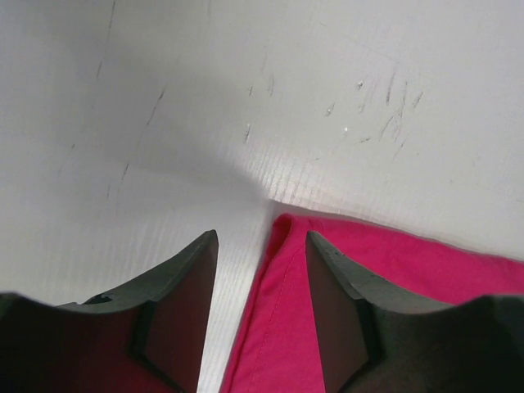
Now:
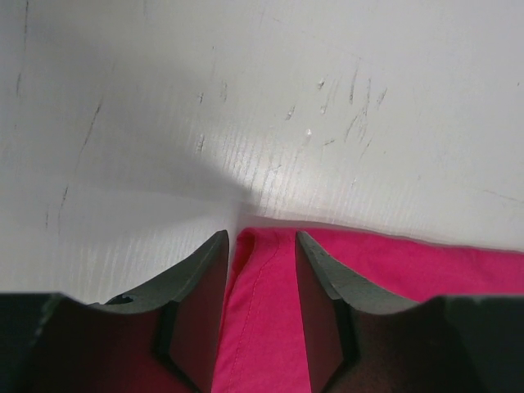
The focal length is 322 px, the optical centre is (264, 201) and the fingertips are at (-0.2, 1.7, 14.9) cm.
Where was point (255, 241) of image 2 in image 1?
[291, 226]
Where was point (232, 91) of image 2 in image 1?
[278, 86]
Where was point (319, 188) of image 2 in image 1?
[353, 183]
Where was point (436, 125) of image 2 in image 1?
[471, 131]
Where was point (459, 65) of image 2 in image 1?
[496, 73]
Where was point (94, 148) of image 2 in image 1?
[154, 130]
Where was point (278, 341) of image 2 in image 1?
[304, 331]
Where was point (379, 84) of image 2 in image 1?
[415, 88]
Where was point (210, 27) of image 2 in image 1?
[263, 28]
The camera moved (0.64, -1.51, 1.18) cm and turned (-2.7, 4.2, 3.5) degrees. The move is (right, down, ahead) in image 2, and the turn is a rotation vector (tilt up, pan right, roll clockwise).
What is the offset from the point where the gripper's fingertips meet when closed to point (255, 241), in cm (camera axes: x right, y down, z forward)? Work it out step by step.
Same point in image 1: (291, 226)
Lens distortion: small
With the camera's turn undone = (291, 226) rotated by (2.7, -4.2, -3.5) degrees = (268, 210)
Parallax in y = 210 - 241 = -31 px
Pixels from centre = 210 - 201 = 9 px
Depth = (focal length * move down - pixels from centre * move ahead) / parallax = (322 * (-1.51) - 9 * 1.18) / (-31) = (-486.22 - 10.62) / (-31) = -496.84 / (-31) = 16.0 cm
Right of the camera = (x - centre x) * depth / focal length = (255 - 264) * 16.0 / 322 = -0.4 cm
Down from the camera = (y - centre y) * depth / focal length = (241 - 201) * 16.0 / 322 = 2.0 cm
Offset = (right, down, depth) - fingertips = (-0.4, 2.0, 16.0) - (-0.2, 1.7, 14.9) = (-0.2, 0.3, 1.1) cm
Between the fingers? yes
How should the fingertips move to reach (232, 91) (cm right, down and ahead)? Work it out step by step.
Same point in image 1: (278, 86)
Lens distortion: small
With the camera's turn undone = (278, 86) rotated by (2.7, -4.2, -3.5) degrees = (247, 69)
Parallax in y = 69 - 91 = -22 px
Pixels from centre = 69 - 201 = -132 px
Depth = (focal length * move down - pixels from centre * move ahead) / parallax = (322 * (-1.51) - (-132) * 1.18) / (-22) = (-486.22 - (-155.76)) / (-22) = -330.46 / (-22) = 15.0 cm
Right of the camera = (x - centre x) * depth / focal length = (232 - 264) * 15.0 / 322 = -1.5 cm
Down from the camera = (y - centre y) * depth / focal length = (91 - 201) * 15.0 / 322 = -5.1 cm
Offset = (right, down, depth) - fingertips = (-1.5, -5.1, 15.0) - (-0.2, 1.7, 14.9) = (-1.3, -6.8, 0.1) cm
Between the fingers? no
